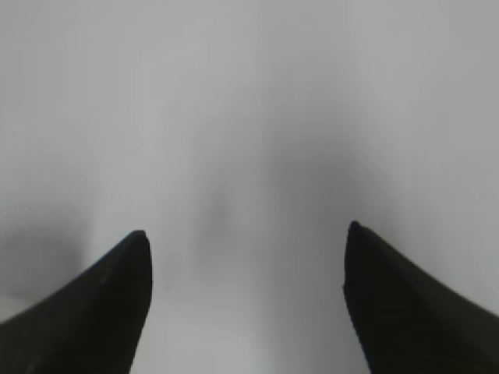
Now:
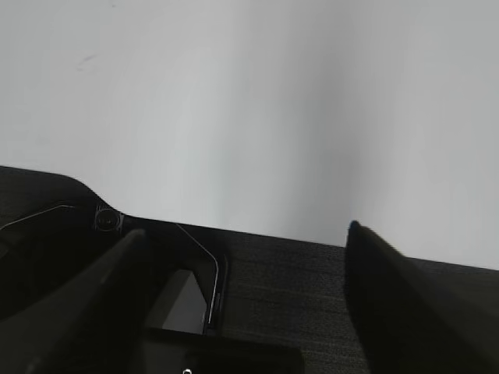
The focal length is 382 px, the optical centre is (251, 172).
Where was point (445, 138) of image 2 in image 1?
out of view
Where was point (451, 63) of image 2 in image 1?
out of view
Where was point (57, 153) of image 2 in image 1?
out of view
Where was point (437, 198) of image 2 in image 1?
out of view
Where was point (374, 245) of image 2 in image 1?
on the gripper
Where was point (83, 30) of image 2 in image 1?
out of view
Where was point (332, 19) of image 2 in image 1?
out of view
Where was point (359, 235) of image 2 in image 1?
on the gripper
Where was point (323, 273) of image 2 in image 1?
out of view
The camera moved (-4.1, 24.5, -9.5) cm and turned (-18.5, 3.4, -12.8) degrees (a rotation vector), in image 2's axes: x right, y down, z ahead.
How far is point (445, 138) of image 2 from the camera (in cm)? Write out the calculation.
In image 1: out of view, so can't triangulate
Depth ≈ 31.4 cm
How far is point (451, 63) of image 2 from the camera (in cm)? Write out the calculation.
In image 1: out of view, so can't triangulate
Depth ≈ 31.5 cm
